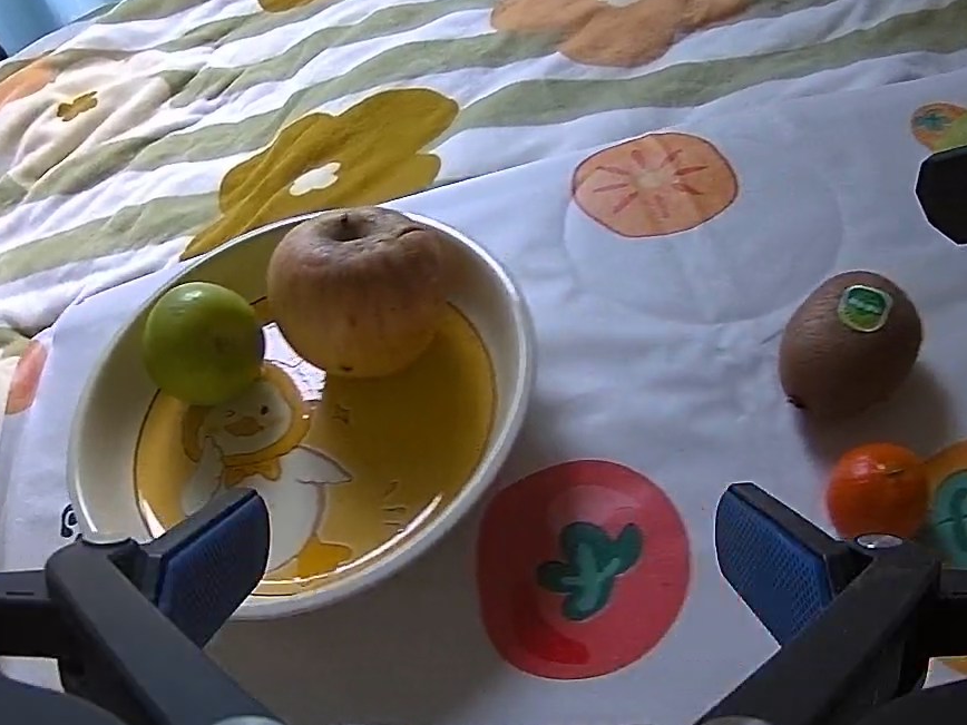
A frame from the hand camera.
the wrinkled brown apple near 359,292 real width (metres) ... 0.07
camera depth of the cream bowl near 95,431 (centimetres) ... 33
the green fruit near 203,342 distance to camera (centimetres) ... 33
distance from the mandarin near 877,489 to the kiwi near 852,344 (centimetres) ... 6
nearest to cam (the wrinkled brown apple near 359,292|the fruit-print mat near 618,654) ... fruit-print mat
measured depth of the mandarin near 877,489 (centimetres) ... 24
